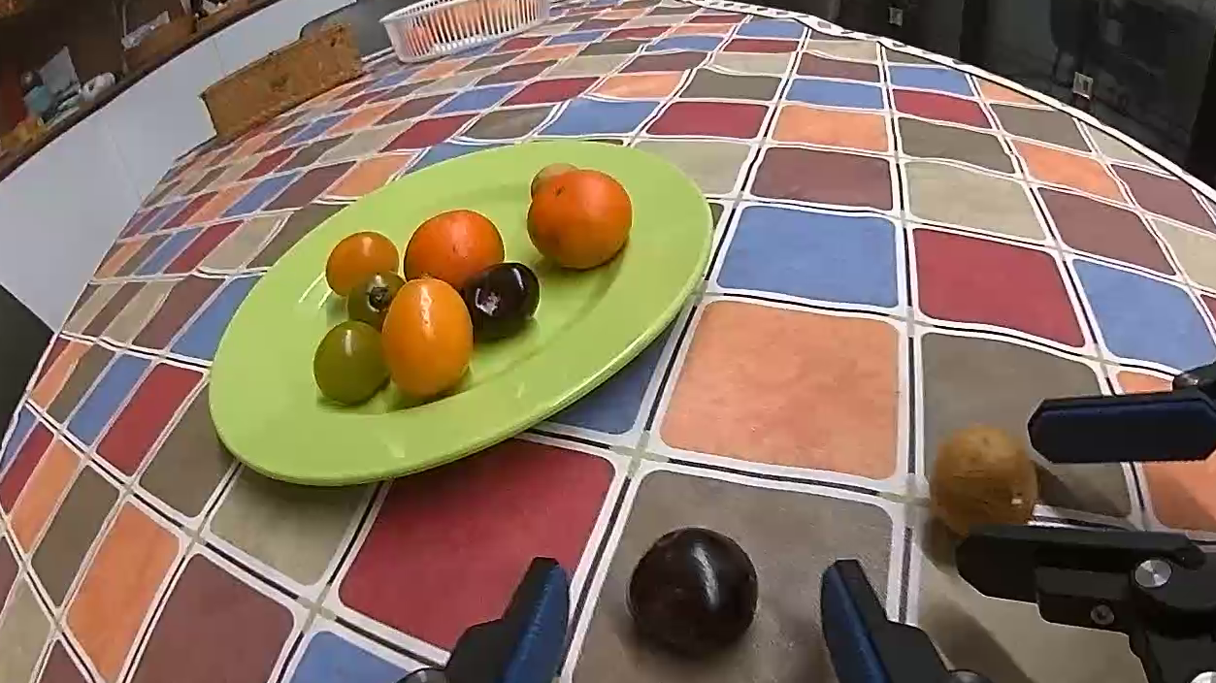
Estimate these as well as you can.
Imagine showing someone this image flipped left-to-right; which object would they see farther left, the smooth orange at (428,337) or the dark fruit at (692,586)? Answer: the dark fruit
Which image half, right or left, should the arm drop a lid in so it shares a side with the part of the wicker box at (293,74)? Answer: left
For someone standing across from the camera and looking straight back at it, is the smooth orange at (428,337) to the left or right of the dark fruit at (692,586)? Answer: right
